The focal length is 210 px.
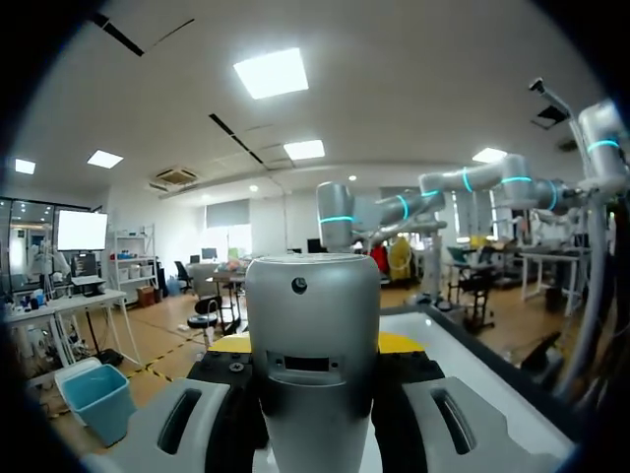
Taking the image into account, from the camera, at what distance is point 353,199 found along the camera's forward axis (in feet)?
2.049

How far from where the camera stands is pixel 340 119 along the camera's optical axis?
2.387 metres

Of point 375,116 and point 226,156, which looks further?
point 226,156

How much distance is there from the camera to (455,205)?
430.1 cm

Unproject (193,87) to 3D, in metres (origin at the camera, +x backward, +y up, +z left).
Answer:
(-1.315, 1.529, 1.234)

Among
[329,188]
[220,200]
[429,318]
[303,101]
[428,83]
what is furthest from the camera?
[220,200]

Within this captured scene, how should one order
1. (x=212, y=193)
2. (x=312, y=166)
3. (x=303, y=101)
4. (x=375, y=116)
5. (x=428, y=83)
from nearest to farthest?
(x=428, y=83) → (x=303, y=101) → (x=375, y=116) → (x=312, y=166) → (x=212, y=193)

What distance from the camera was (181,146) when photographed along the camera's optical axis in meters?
2.364

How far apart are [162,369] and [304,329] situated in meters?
2.180

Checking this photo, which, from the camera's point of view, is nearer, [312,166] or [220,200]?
[312,166]

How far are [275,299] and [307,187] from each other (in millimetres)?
5167

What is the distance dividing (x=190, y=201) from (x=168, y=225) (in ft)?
2.852

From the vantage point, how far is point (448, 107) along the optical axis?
1.840 metres

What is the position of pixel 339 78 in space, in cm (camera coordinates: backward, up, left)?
(-157.6, 163.1, -19.0)

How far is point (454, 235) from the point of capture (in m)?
4.326

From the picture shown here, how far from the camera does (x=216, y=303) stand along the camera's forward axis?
1.635 metres

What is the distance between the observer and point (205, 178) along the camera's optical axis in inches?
153.46

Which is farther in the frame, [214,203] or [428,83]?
[214,203]

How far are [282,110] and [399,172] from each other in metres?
3.053

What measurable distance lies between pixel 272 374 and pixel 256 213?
17.138ft

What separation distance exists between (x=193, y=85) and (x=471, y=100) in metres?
3.053

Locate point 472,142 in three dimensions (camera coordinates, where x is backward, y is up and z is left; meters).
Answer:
(-2.587, 1.761, -2.642)

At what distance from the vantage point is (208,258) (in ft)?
15.934
